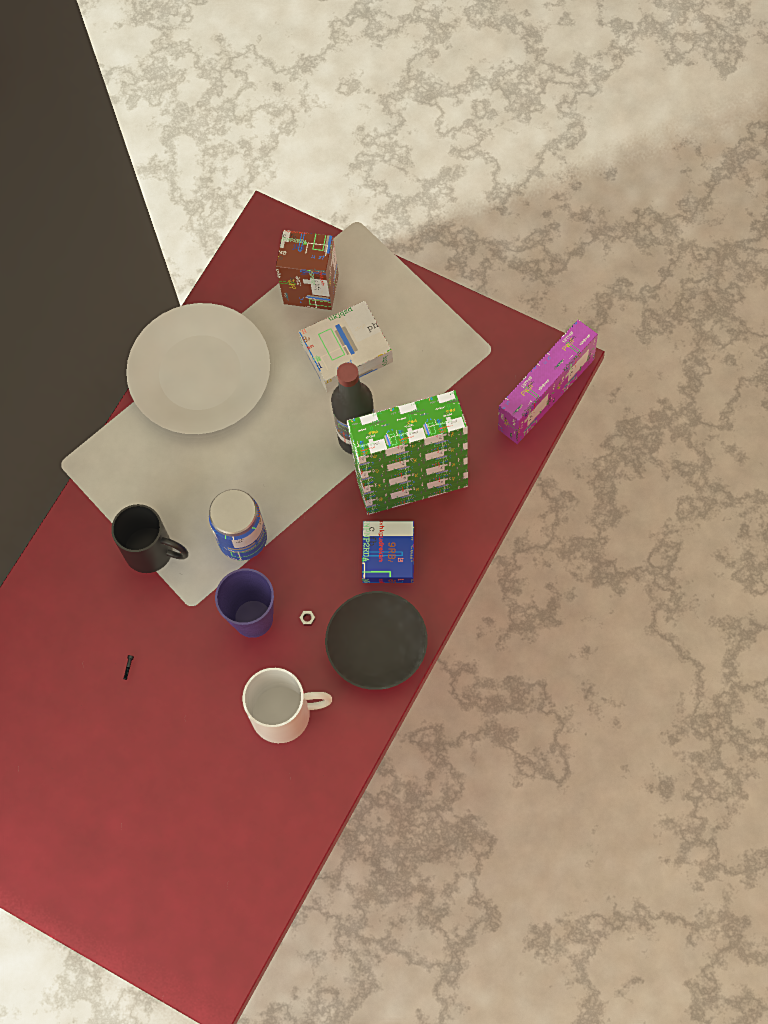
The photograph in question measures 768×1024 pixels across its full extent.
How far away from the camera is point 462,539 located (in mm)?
2572

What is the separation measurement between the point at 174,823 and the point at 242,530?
1.383ft

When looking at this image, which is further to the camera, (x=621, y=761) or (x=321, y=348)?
(x=621, y=761)

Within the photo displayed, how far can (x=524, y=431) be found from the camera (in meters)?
2.60

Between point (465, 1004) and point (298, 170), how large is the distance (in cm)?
171.7

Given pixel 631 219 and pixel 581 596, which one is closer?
pixel 581 596

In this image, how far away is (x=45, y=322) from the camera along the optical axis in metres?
2.96

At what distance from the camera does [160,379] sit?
2.68 metres

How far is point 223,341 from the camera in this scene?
270.0 cm

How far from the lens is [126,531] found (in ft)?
8.43

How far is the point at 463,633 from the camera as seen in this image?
3282 mm

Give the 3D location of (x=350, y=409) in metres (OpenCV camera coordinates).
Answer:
(-0.048, -0.146, 2.483)

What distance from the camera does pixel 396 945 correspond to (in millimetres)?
3088

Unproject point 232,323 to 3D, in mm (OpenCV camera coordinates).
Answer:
(-234, -291, 2698)

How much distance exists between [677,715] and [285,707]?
0.99 m

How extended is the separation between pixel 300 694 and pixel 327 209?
1436 millimetres

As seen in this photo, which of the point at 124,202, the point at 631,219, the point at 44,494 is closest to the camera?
the point at 124,202
